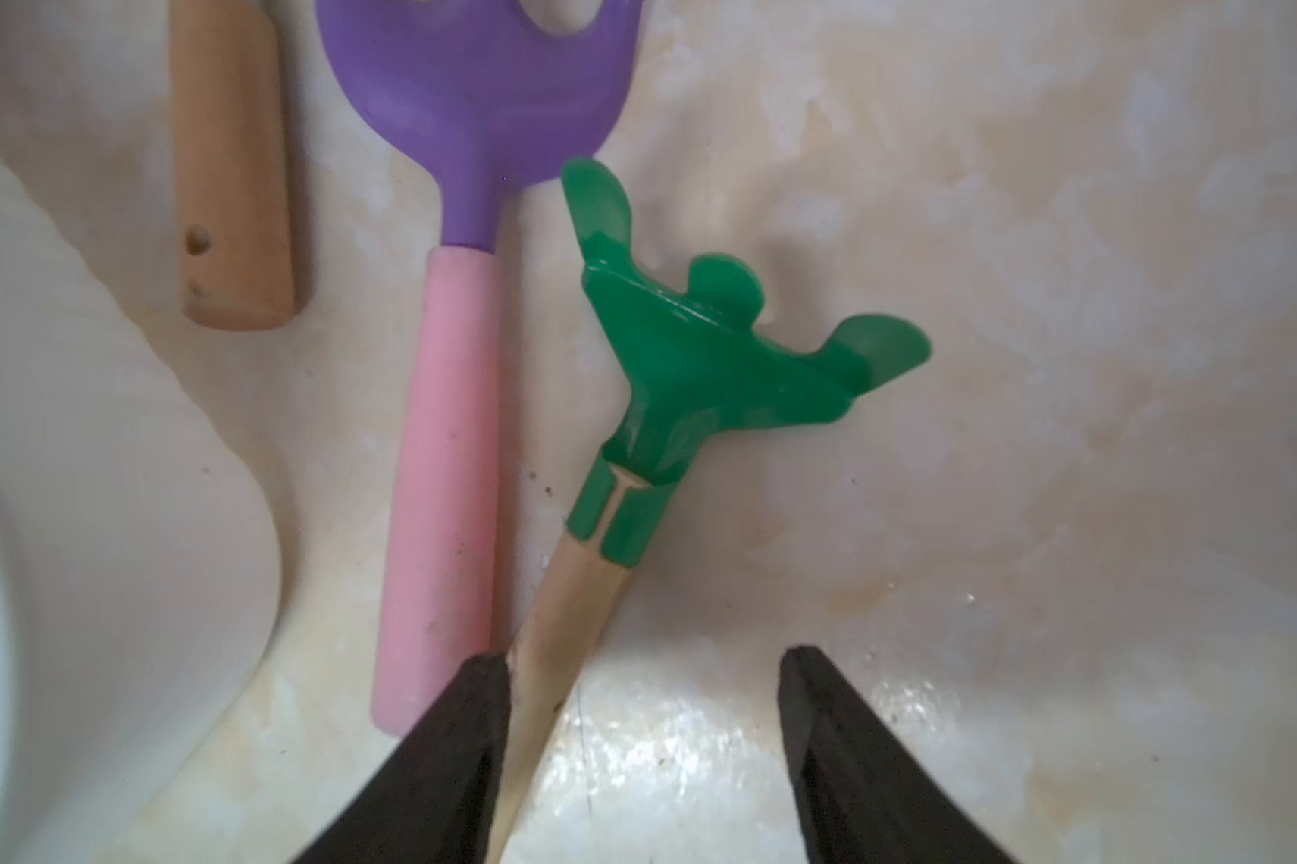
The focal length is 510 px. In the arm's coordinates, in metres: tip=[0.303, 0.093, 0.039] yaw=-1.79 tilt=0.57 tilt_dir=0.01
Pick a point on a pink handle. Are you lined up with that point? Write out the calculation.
Pink handle: pixel (444, 502)
Where the gripper would land: (658, 635)
Offset right in the picture ~ -0.049 m
Offset up in the picture ~ 0.031 m
Picture right, in the arm's axes = (cos(yaw), sin(yaw)) = (cos(-1.79), sin(-1.79)) = (-0.217, -0.976)
Picture up, in the arm's axes = (-sin(yaw), cos(yaw)) = (0.976, -0.217)
Move = offset right * picture right + offset up * picture up = -0.049 * (-0.217, -0.976) + 0.031 * (0.976, -0.217) = (0.041, 0.041) m
New position = tip + move = (0.303, 0.093) + (0.041, 0.041) = (0.344, 0.134) m
Distance to move = sqrt(0.041**2 + 0.041**2) = 0.058 m
Lined up (within 0.02 m)? 0.058 >= 0.02, so no
